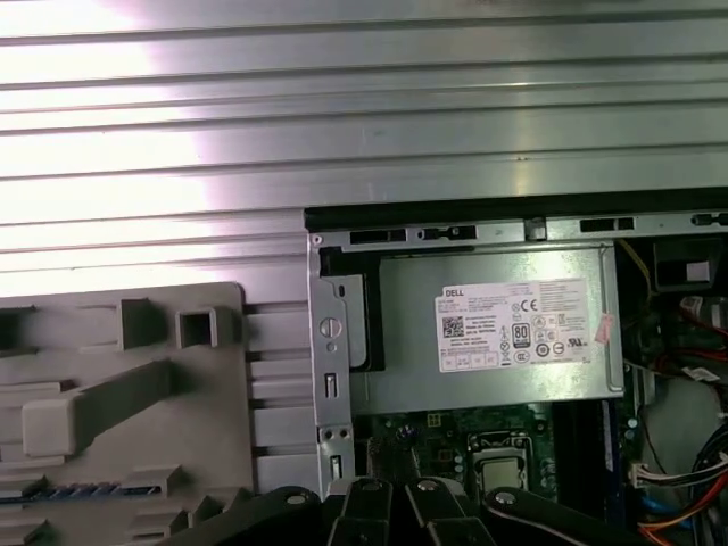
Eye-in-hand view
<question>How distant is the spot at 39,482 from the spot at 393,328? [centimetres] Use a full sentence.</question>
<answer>The straight-line distance between the spot at 393,328 and the spot at 39,482 is 33.6 centimetres.</answer>
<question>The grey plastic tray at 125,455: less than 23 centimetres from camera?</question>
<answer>No.</answer>
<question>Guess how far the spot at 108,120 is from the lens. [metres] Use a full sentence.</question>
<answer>Seen from the camera, the spot at 108,120 lies at a depth of 0.381 metres.</answer>
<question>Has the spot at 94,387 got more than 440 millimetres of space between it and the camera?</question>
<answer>No.</answer>
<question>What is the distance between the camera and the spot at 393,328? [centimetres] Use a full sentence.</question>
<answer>The z-distance from the camera to the spot at 393,328 is 22.3 centimetres.</answer>
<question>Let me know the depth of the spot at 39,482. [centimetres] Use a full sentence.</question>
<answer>In camera coordinates, the spot at 39,482 has a depth of 35.8 centimetres.</answer>
